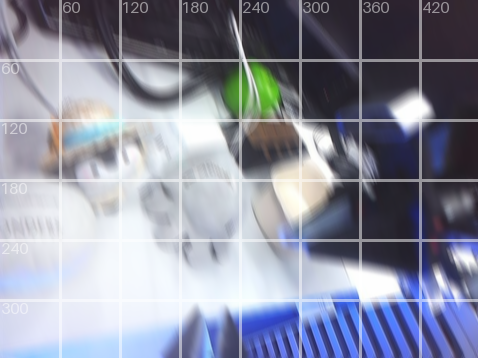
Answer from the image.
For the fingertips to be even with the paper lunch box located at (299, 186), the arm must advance 38.6 centimetres.
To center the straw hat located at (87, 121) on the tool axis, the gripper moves 8.6 centimetres left and 1.1 centimetres up.
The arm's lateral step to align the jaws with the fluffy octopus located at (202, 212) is 2.7 centimetres left.
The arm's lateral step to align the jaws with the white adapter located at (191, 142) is 4.1 centimetres left.
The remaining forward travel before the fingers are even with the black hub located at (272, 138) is 39.2 centimetres.
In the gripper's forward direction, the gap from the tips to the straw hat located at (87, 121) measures 12.9 centimetres.
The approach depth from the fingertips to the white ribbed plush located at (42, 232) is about 5.8 centimetres.
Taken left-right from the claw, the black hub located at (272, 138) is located 4.4 centimetres right.
